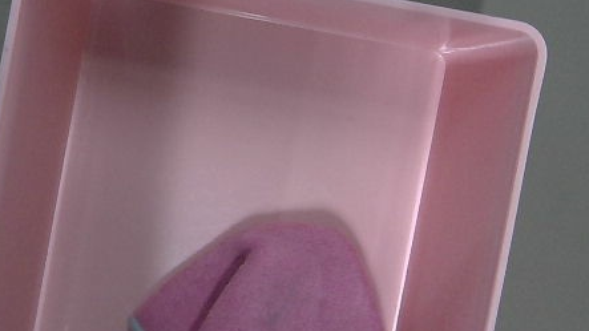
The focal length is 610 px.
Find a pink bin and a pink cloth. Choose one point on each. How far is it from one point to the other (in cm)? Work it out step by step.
Pink bin: at (41, 162), depth ≈ 34.1 cm
Pink cloth: at (279, 323), depth ≈ 35.9 cm
Difference in the image plane ≈ 16.4 cm
Depth difference = 35.9 - 34.1 = 1.8 cm
Total distance = sqrt(difference in the image plane^2 + depth difference^2) = sqrt(16.4^2 + 1.8^2) = 16.5 cm
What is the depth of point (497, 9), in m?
0.38
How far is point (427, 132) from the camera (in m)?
0.38
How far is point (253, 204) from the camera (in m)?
0.38
